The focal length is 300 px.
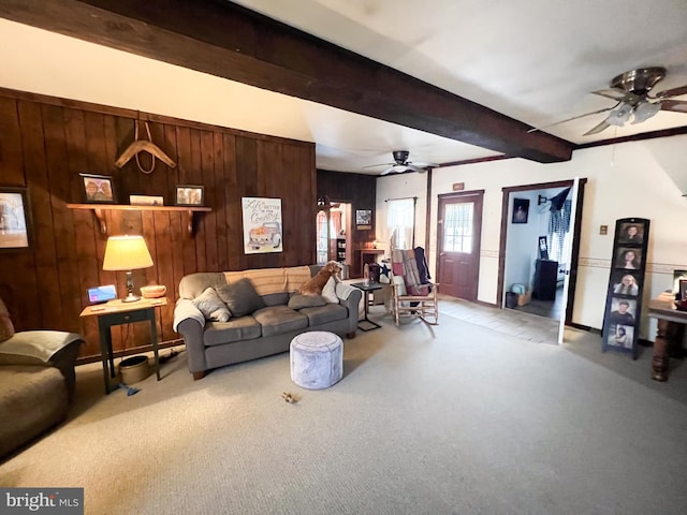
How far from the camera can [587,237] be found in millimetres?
4074

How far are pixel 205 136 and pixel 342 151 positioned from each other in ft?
6.89

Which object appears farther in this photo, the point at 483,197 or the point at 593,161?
the point at 483,197

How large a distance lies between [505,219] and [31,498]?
591 centimetres

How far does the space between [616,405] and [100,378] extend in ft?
14.9

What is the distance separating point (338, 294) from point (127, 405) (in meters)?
2.29

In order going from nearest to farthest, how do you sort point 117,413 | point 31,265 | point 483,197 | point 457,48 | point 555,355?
point 457,48, point 117,413, point 31,265, point 555,355, point 483,197

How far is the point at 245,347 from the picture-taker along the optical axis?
2975mm

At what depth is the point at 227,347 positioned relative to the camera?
2.88 m

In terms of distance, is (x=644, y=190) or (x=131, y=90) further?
(x=644, y=190)

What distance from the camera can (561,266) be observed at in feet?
21.2

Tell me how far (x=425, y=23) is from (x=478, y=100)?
1.25 meters

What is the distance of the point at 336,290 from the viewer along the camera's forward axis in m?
3.80

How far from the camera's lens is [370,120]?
10.5ft

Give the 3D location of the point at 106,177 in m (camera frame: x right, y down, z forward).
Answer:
(-2.34, -0.79, 2.92)

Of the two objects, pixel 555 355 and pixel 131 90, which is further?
pixel 555 355

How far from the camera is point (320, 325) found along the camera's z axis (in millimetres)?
3428

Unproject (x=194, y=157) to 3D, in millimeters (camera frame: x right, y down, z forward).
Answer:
(-1740, -1175, 3461)

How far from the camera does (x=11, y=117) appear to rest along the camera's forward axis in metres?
2.61

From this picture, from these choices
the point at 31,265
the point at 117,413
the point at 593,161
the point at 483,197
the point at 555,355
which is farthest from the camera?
the point at 483,197

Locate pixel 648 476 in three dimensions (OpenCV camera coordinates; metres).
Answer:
(1.79, 1.29, 1.74)

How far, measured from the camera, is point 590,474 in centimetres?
175

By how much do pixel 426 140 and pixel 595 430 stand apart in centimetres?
347
